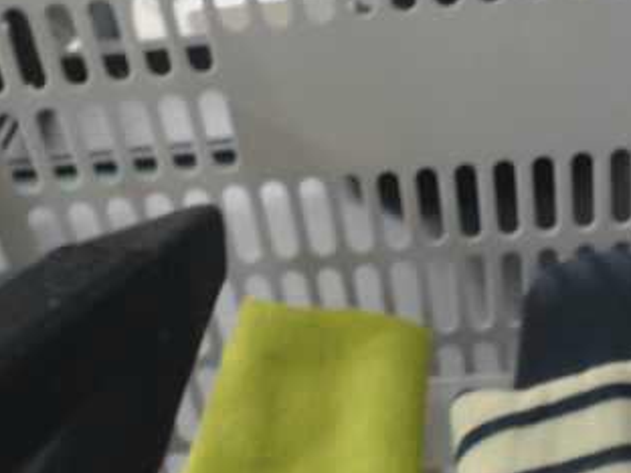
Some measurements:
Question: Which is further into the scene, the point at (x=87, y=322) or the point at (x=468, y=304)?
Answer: the point at (x=468, y=304)

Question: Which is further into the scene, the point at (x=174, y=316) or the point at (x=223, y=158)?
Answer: the point at (x=223, y=158)

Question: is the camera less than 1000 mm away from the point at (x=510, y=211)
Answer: yes

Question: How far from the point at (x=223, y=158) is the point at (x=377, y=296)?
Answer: approximately 69 mm

